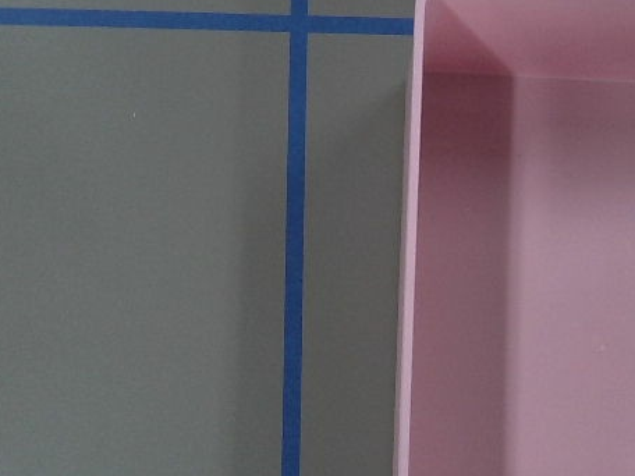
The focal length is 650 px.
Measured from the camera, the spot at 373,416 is 360mm away.
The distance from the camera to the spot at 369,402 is 360mm.
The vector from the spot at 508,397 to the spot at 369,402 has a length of 78mm.
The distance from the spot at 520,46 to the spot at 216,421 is 257mm.
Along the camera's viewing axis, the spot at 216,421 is 360mm out.
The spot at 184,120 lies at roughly 367mm from the camera.
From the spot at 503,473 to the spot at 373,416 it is 78mm.
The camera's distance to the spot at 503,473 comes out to 356mm.
